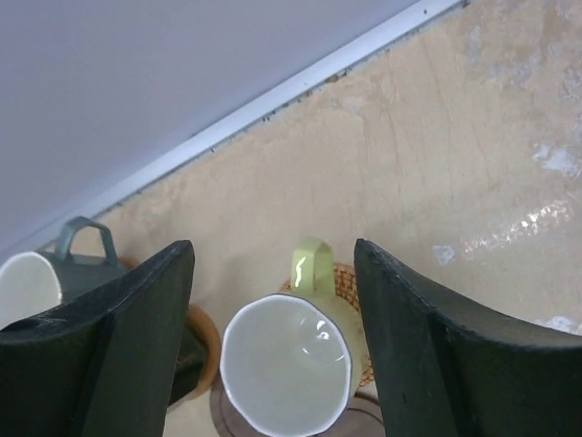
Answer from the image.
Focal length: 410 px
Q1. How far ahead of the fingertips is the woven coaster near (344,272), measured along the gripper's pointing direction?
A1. 9.5 cm.

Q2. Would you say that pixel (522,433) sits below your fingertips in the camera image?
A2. Yes.

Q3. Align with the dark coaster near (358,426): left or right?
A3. Right.

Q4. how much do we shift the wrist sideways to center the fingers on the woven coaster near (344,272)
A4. 6.0 cm right.

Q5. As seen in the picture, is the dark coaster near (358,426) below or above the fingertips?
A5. Below.

